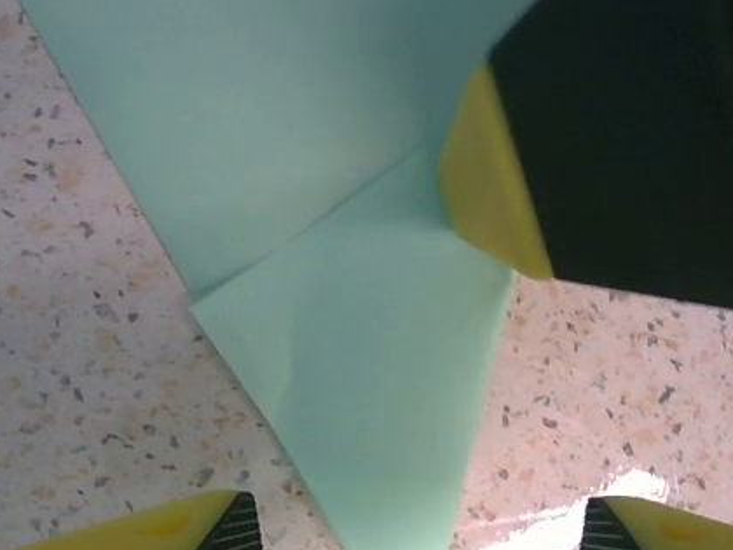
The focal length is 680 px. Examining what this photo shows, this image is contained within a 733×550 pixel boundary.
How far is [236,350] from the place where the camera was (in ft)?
0.503

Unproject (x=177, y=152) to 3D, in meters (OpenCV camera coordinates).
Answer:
(-0.042, -0.027, 0.156)

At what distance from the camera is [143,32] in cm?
15.8

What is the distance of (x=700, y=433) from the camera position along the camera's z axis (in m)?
0.173

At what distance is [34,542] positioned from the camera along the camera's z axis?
0.463ft

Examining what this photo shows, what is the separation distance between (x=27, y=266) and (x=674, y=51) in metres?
0.130

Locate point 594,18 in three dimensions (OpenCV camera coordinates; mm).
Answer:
(30, -34, 88)

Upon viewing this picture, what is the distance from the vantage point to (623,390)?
6.69 inches

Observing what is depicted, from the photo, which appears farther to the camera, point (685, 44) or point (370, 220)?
point (370, 220)

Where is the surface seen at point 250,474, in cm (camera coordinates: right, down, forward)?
(-2.5, 4.4, 15.1)

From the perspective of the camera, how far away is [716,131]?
0.079 metres

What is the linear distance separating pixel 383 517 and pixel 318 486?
0.017 metres

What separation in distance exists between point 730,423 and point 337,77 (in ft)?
0.447

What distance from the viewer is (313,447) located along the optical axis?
0.505 feet

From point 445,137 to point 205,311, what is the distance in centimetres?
7.2

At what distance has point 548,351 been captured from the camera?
6.58 inches

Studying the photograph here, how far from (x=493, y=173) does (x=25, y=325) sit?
0.102 meters

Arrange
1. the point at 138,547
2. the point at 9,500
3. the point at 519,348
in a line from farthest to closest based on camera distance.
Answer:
the point at 519,348, the point at 9,500, the point at 138,547

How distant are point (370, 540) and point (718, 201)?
0.109 m

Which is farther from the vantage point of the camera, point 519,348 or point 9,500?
point 519,348

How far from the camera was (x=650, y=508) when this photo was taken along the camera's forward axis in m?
0.080

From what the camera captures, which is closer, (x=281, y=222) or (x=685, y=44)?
(x=685, y=44)

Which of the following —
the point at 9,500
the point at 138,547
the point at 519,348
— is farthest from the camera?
the point at 519,348
